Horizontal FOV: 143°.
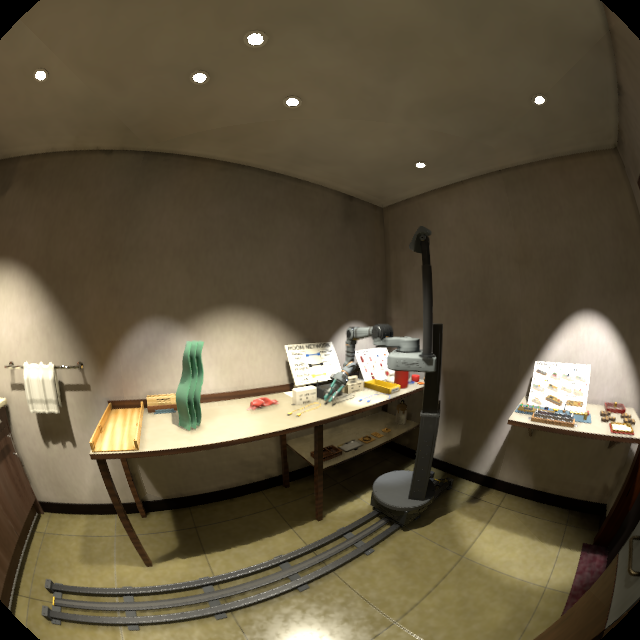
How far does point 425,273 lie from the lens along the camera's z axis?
47.18 inches

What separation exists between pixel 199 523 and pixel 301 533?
0.704m

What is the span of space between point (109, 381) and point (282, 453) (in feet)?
4.384

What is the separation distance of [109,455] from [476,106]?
245.6 cm

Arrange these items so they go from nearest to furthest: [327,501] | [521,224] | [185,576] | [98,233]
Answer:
1. [185,576]
2. [98,233]
3. [521,224]
4. [327,501]

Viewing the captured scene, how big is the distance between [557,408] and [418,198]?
2.060 meters

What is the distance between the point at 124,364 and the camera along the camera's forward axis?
1.223m

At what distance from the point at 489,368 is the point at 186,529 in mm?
2447

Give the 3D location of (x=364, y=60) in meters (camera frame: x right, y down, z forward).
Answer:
(0.198, -1.154, 0.708)

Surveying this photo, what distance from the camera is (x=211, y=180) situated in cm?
150.0

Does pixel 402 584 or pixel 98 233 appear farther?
pixel 98 233

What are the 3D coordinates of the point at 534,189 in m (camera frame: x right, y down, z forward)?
(1.542, -0.938, 1.212)

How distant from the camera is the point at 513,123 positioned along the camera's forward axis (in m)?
0.880

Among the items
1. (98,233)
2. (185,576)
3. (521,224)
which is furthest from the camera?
(521,224)

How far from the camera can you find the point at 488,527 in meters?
1.043

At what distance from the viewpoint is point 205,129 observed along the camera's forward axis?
1.147 m

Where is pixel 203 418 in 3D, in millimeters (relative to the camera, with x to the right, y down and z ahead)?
(-650, 550, 1258)

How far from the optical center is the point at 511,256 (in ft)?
4.765

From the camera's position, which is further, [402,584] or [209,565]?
[209,565]

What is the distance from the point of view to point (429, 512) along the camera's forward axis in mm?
1360

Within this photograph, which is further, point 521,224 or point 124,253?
point 521,224

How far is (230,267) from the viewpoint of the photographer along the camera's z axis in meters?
1.620

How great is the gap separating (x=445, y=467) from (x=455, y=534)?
80.5 centimetres
